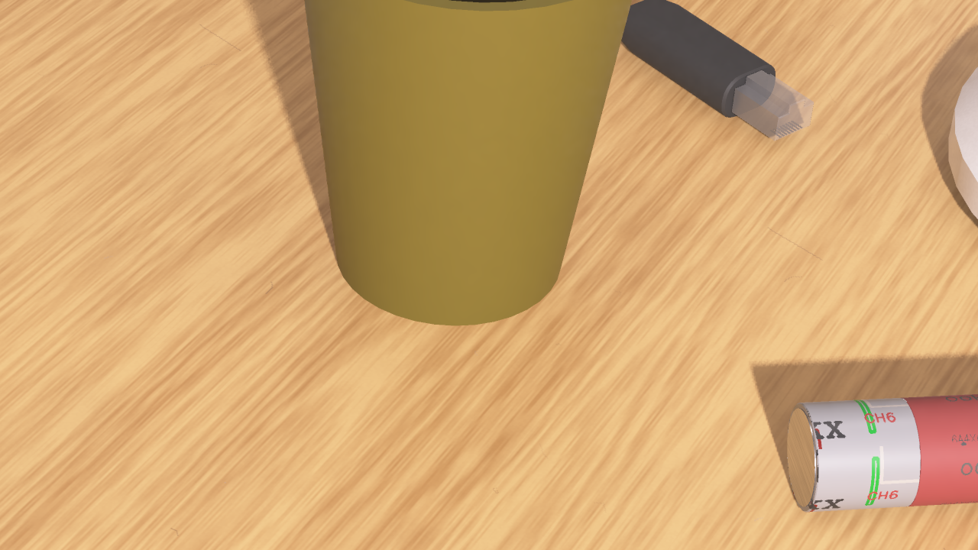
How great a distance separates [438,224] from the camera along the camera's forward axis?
493mm

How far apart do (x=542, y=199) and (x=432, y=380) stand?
0.141 feet

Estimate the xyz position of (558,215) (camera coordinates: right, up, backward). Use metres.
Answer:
(0.014, 0.012, -0.505)

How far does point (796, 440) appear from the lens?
0.473 meters

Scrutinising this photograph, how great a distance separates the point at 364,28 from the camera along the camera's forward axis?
46.5cm

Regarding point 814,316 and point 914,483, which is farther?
point 814,316

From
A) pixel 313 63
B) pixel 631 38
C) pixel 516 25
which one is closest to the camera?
pixel 516 25

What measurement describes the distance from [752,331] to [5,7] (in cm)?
20.8

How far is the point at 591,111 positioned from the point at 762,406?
2.73 inches

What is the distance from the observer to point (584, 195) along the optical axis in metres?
0.553

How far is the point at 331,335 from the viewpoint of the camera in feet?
1.666

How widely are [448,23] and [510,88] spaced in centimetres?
2.0

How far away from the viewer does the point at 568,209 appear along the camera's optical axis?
0.508 metres

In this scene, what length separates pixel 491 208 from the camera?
1.609 ft

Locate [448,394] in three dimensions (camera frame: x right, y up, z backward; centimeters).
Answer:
(-0.8, -2.4, -49.5)

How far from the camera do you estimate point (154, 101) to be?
1.877 feet

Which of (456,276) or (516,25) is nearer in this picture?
(516,25)

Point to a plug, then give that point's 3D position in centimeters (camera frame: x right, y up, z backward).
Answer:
[714, 68], at (5.3, 4.9, -57.9)
